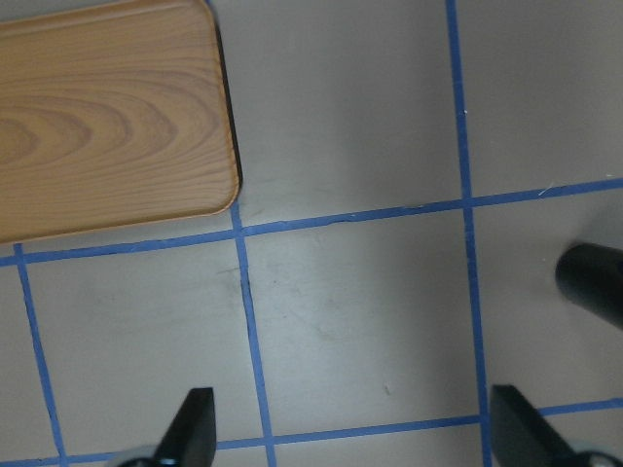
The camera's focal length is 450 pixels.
Operator: how far apart pixel (218,89) and pixel (81,44)
Options: 2.3 inches | 3.7 inches | 5.8 inches | 9.2 inches
Robot: 5.8 inches
Operator: i need the depth for pixel (112,82)
Options: 11.4 inches | 46.5 inches | 18.3 inches | 29.1 inches
Robot: 18.3 inches
Operator: Pixel (574,23) and pixel (423,240): distance?
Options: 19.0 inches | 10.3 inches | 5.6 inches
Robot: 10.3 inches
Operator: the depth at pixel (81,44)?
Options: 18.1 inches | 29.1 inches
Robot: 18.1 inches
Operator: Pixel (574,23) — depth?
Options: 17.6 inches | 28.4 inches
Robot: 17.6 inches
